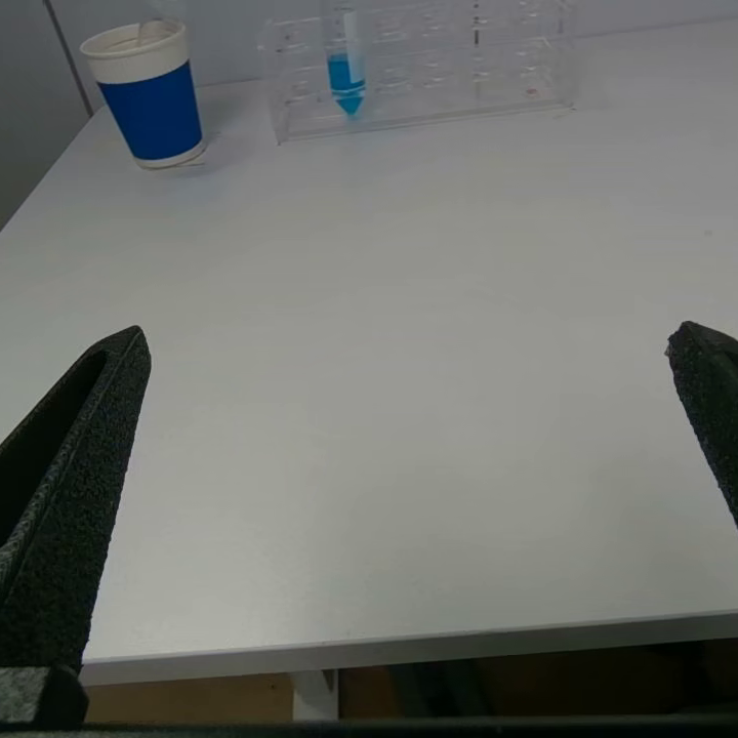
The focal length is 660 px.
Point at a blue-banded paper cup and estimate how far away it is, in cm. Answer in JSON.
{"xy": [137, 65], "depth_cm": 46.0}
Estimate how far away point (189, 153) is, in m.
0.52
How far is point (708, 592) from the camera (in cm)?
21.5
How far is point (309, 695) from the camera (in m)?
0.23
